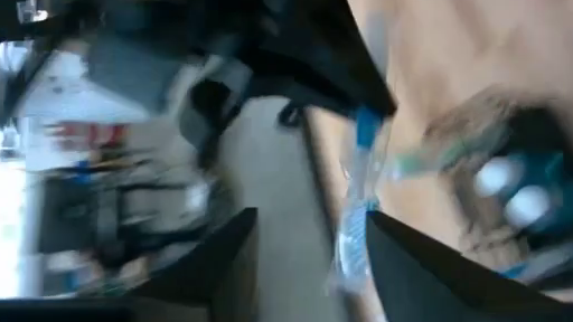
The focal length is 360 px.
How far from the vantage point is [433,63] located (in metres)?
0.458

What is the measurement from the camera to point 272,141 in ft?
8.075

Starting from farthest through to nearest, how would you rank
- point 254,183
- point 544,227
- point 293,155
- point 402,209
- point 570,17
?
point 254,183, point 293,155, point 402,209, point 570,17, point 544,227

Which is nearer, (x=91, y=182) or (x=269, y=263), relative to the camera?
(x=269, y=263)

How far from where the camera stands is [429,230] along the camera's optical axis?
0.457 m

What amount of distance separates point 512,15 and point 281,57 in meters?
0.315

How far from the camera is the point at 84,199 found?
287.1 cm

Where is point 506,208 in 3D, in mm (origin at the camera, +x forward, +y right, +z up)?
(286, 173, -37)

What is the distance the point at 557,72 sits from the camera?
340 millimetres

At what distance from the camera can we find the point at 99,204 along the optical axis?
2924mm

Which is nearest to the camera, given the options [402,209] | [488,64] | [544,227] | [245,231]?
[245,231]

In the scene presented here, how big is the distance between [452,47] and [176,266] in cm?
45.5

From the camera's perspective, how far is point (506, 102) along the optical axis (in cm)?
38.0

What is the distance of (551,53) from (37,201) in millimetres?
3070

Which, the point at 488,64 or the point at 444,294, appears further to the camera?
the point at 488,64

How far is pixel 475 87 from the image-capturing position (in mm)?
409

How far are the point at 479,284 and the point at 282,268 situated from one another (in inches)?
90.07

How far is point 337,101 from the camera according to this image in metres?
0.195

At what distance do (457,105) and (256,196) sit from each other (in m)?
2.255

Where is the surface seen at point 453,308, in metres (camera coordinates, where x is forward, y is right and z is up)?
(0.062, 0.029, -0.025)

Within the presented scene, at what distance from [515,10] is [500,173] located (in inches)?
7.88

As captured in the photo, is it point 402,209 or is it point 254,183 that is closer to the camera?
point 402,209

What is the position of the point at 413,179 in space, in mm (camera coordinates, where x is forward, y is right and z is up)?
(477, 166, -24)
